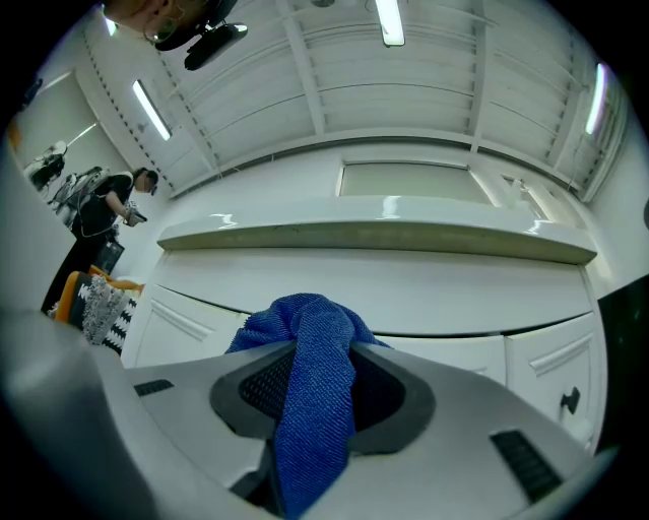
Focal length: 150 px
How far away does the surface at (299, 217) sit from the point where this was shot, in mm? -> 167 mm
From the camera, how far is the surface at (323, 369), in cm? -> 7.8 cm
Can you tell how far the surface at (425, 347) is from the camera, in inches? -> 4.1 in
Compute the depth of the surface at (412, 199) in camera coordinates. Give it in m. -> 0.149 m
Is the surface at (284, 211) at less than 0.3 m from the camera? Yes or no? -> Yes
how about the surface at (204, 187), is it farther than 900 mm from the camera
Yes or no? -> Yes
